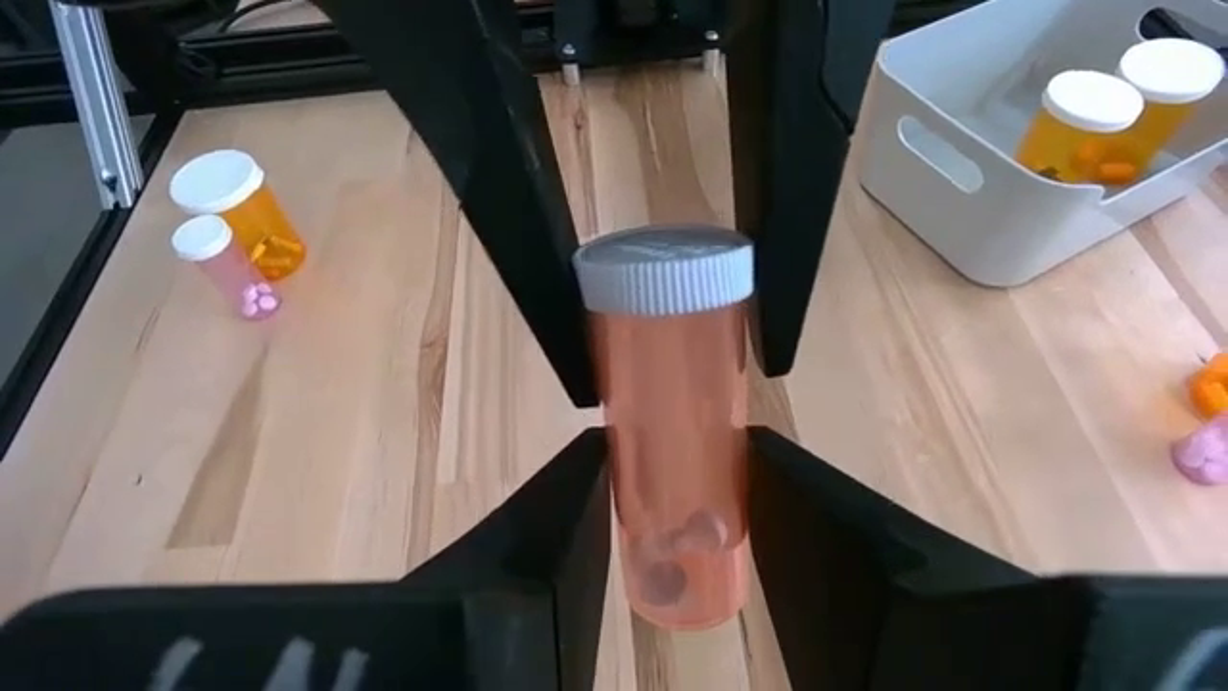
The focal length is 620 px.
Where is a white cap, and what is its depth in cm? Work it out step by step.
Location: (659, 269)
Opposite edges: (578, 271), (753, 271)
Size in the image = 753 - 578 = 175 px
Actual size ≈ 2.4 cm
Depth = focal length · actual size / size in the image = 620 · 2.4 / 175 = 8.5 cm
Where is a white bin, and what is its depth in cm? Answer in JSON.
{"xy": [1008, 221], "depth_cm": 30.2}
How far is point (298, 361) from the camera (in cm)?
34.0
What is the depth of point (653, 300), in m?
0.081
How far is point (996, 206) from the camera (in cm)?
30.2
